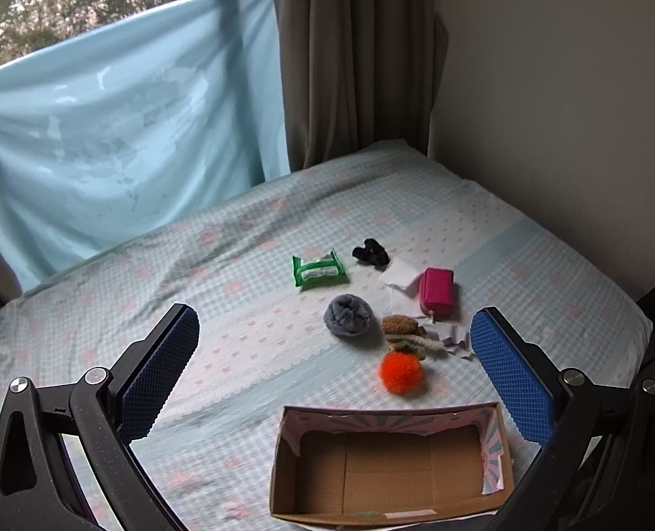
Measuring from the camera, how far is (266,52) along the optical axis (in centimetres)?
85.9

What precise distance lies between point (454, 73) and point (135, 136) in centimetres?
107.3

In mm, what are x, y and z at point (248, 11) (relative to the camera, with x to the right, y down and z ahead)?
(-254, -768, 752)

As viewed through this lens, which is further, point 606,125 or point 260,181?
point 260,181

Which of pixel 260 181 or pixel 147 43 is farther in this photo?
pixel 260 181

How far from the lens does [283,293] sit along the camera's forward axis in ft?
2.275

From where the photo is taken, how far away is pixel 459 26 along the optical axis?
767 millimetres

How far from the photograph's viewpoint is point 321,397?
21.13 inches

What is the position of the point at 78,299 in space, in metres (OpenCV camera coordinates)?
(-0.651, 0.119, 0.669)

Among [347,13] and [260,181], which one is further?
[260,181]

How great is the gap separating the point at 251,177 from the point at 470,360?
94.9 centimetres

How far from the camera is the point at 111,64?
0.639m

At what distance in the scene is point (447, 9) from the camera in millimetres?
762

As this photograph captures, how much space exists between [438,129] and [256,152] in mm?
687

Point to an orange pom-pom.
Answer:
(400,371)

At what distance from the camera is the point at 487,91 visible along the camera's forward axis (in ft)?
2.714

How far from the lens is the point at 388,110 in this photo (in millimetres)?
1081

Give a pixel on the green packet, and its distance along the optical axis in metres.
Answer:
[319, 269], 0.685 metres

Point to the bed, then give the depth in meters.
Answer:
(231, 294), 0.694 meters

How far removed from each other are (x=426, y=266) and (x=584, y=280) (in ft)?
1.399
